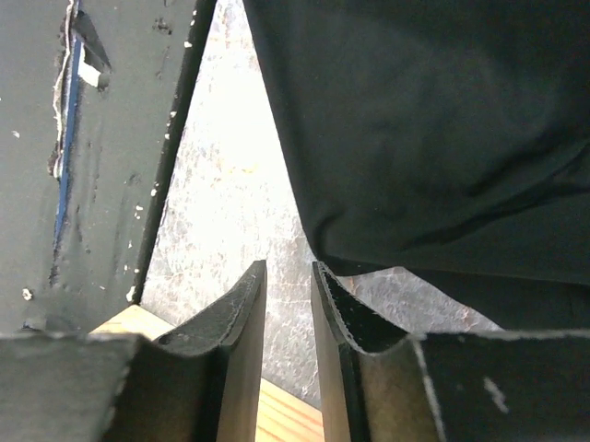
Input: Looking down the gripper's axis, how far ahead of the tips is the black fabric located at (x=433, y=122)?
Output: 1.4 inches
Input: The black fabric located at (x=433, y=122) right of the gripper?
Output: yes
